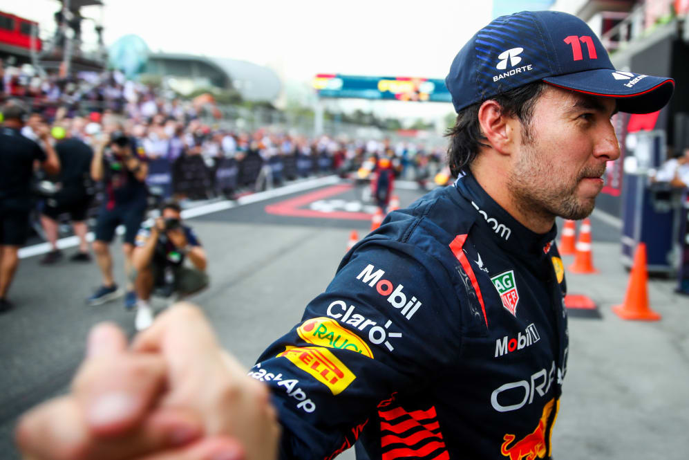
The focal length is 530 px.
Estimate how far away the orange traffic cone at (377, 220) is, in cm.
764.8
